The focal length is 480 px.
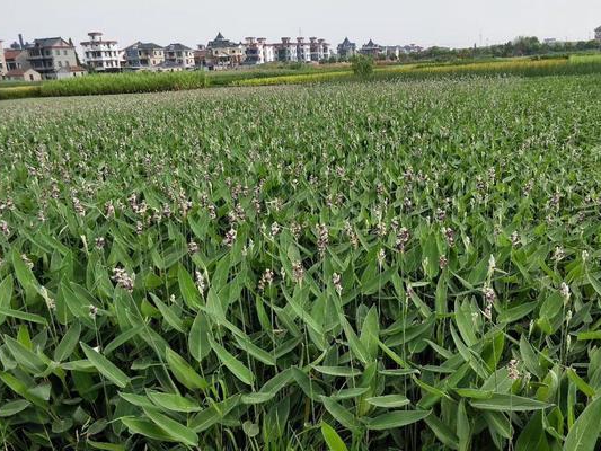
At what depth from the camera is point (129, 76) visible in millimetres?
33488

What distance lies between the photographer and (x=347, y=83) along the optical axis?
74.3ft

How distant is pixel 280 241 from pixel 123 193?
6.91 feet

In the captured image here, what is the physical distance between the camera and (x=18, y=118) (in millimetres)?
12343

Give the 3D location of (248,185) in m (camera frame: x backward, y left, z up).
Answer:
(-4.15, 0.44, 0.34)

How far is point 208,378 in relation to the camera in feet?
5.94

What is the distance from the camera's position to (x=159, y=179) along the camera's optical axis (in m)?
4.55

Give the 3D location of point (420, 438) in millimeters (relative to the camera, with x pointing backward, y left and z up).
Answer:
(-1595, -400, -710)

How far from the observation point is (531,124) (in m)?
7.03

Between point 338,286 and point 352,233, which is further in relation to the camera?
point 352,233

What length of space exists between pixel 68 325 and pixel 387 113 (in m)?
8.04

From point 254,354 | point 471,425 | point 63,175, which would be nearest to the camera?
point 471,425

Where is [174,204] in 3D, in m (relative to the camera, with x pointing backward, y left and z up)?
(-3.49, 0.89, 0.15)

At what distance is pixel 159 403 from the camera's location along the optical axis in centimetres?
139

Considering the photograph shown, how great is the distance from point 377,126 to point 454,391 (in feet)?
22.9

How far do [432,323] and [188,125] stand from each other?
786 centimetres

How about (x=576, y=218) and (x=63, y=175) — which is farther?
(x=63, y=175)

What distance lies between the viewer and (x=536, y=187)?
389 cm

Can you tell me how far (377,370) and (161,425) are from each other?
0.68 meters

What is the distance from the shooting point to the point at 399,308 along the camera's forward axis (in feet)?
6.99

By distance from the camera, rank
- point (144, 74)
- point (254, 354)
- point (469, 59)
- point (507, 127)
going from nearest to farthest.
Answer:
point (254, 354), point (507, 127), point (144, 74), point (469, 59)

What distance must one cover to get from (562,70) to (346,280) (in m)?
28.9

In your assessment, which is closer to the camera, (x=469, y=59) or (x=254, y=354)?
(x=254, y=354)
